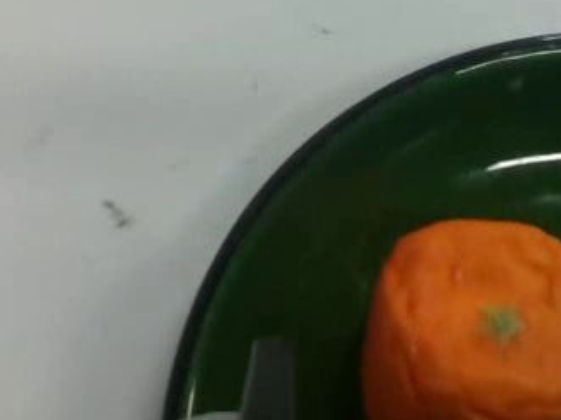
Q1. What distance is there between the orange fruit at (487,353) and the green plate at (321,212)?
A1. Approx. 6.2 cm

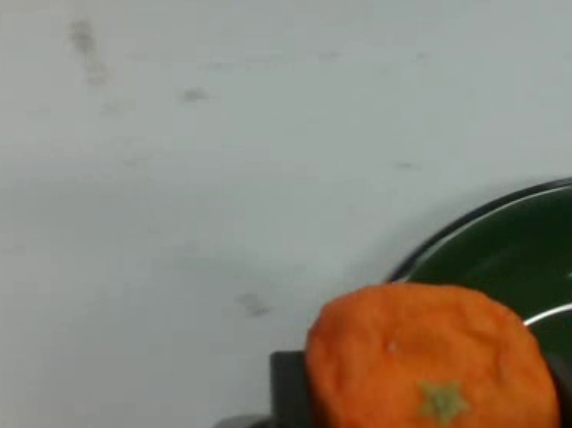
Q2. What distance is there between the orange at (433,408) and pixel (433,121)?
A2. Approx. 23.4 cm

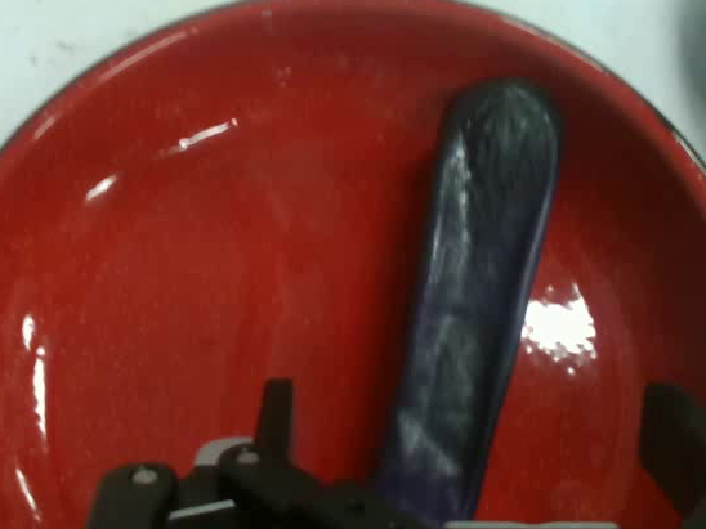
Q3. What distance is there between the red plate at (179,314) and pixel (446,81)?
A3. Approx. 11.9 cm

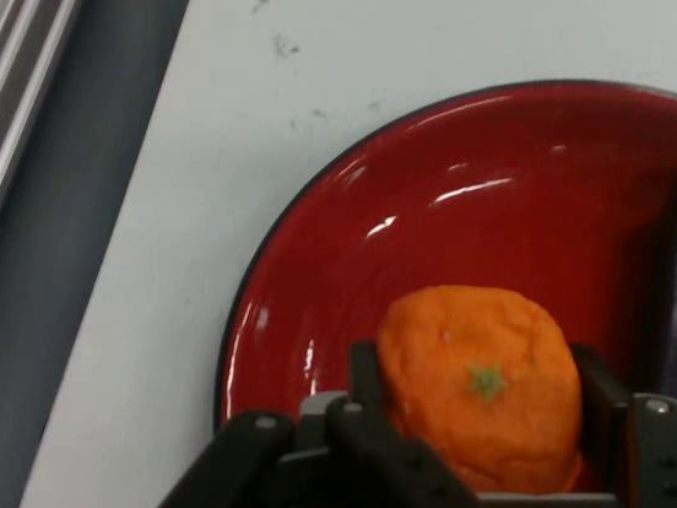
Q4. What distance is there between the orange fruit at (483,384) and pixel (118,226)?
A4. Approx. 22.9 cm

